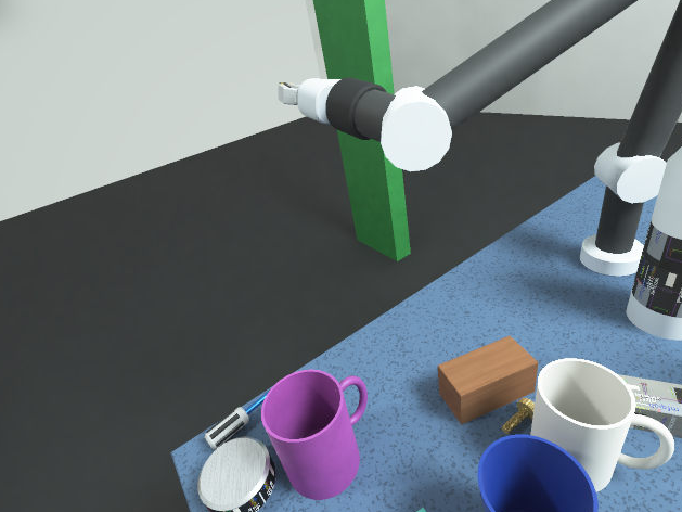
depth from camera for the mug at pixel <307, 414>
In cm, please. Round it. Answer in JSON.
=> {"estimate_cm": 49}
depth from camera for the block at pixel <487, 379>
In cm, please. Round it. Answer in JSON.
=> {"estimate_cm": 46}
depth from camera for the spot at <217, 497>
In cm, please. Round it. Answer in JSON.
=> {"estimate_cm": 43}
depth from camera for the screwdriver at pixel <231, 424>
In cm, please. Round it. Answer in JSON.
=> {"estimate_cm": 52}
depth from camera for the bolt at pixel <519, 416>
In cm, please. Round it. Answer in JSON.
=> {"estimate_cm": 46}
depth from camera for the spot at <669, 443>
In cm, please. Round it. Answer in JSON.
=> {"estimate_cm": 35}
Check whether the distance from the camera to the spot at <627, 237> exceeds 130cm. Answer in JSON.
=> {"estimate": false}
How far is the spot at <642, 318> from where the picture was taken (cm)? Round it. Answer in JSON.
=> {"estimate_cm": 54}
